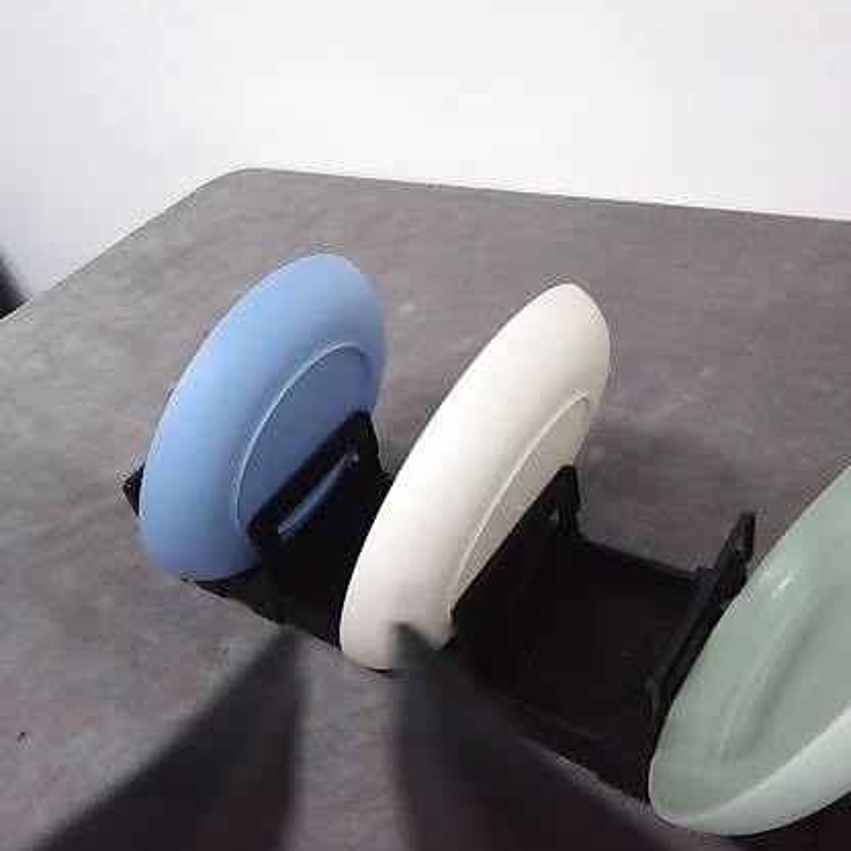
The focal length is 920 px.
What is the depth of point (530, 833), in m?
0.074
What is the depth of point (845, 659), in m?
0.380
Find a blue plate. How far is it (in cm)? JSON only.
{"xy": [289, 365], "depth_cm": 45.6}
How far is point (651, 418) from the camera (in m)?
0.589
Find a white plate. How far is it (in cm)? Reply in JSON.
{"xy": [516, 418], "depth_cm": 36.3}
